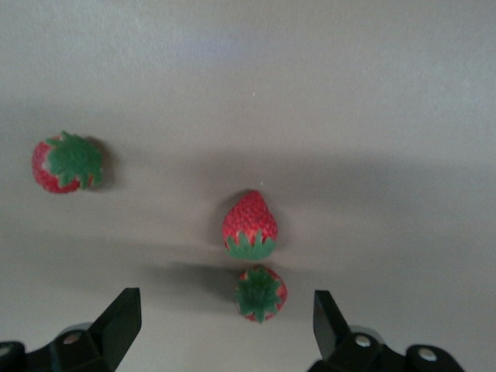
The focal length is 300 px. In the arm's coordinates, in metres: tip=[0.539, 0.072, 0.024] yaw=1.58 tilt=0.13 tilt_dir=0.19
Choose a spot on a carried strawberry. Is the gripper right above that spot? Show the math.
Carried strawberry: pixel (260, 291)
Going straight down, the gripper lands at: (231, 271)
Offset right in the image ≈ 0.017 m
Offset up in the image ≈ -0.003 m
Image right, in the arm's axes = (cos(yaw), sin(yaw)) = (cos(1.58), sin(1.58)) = (-0.009, 1.000)
Image up, in the arm's axes = (-sin(yaw), cos(yaw)) = (-1.000, -0.009)
Move = offset right · image right + offset up · image up = 0.017 · (-0.009, 1.000) + (-0.003) · (-1.000, -0.009) = (0.003, 0.017) m
New position = tip + move = (0.539, 0.072) + (0.003, 0.017) = (0.542, 0.089) m
Length of the move = √(0.003² + 0.017²) = 0.017 m
Lined up (within 0.02 m)? 0.017 < 0.02, so yes
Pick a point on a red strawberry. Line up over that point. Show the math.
Red strawberry: pixel (249, 226)
Going straight down, the gripper lands at: (231, 271)
Offset right in the image ≈ 0.011 m
Offset up in the image ≈ 0.037 m
Image right, in the arm's axes = (cos(yaw), sin(yaw)) = (cos(1.58), sin(1.58)) = (-0.009, 1.000)
Image up, in the arm's axes = (-sin(yaw), cos(yaw)) = (-1.000, -0.009)
Move = offset right · image right + offset up · image up = 0.011 · (-0.009, 1.000) + 0.037 · (-1.000, -0.009) = (-0.037, 0.011) m
New position = tip + move = (0.539, 0.072) + (-0.037, 0.011) = (0.502, 0.083) m
Length of the move = √((-0.037)² + 0.011²) = 0.039 m
Lined up before the move (within 0.02 m)? 0.039 ≥ 0.02, so no
